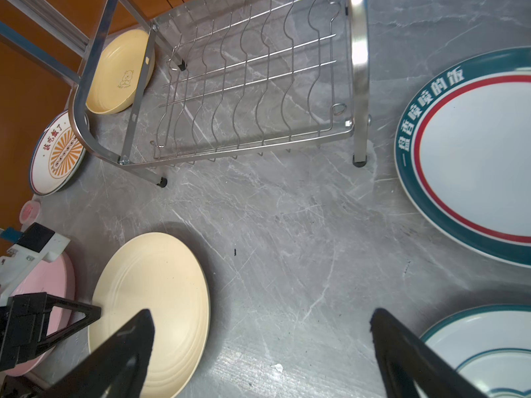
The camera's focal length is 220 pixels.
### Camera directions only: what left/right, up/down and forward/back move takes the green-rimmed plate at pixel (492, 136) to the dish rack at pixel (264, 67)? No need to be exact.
Left: 0.23 meters; up: 0.14 meters; forward: 0.14 meters.

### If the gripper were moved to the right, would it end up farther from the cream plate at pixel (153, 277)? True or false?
True.

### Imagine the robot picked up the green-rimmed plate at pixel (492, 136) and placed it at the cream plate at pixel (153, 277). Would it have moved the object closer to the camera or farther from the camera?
Farther.

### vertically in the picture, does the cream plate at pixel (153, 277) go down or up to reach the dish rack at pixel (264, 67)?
Up.

